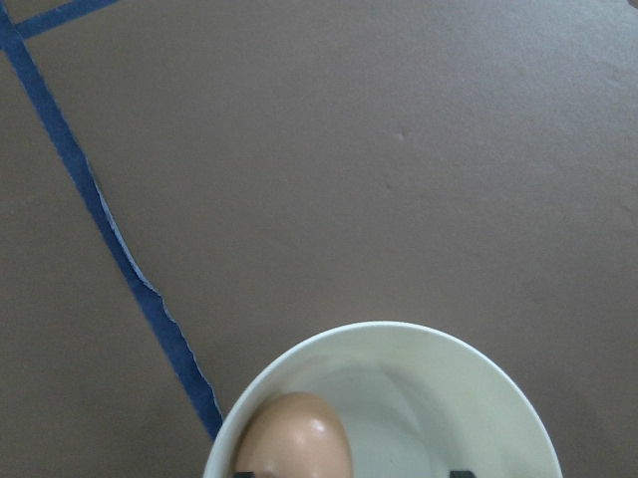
<question>How much extra distance from the camera does the spot at (506, 148) have compared with the spot at (403, 425)?</question>
<answer>By about 0.041 m.</answer>
<question>Quick one: depth of the spot at (492, 265)?</question>
<answer>0.222 m or so.</answer>
<question>Estimate the distance between the camera and the spot at (237, 265).</question>
<answer>It's roughly 0.208 m from the lens.</answer>
<question>I need to know which of the spot at (397, 103) and the spot at (186, 398) is farther from the camera.</question>
<answer>The more distant is the spot at (397, 103).</answer>
<question>What's the as-the-crow-flies distance from the spot at (237, 265) to the spot at (492, 265)?</question>
<answer>It's about 0.121 m.</answer>
<question>How far apart, point to point, are the spot at (186, 398) and the spot at (506, 148)?</question>
<answer>roughly 0.194 m</answer>
<question>What's the distance from my viewpoint to the spot at (300, 313)?</question>
<answer>About 0.207 m.</answer>
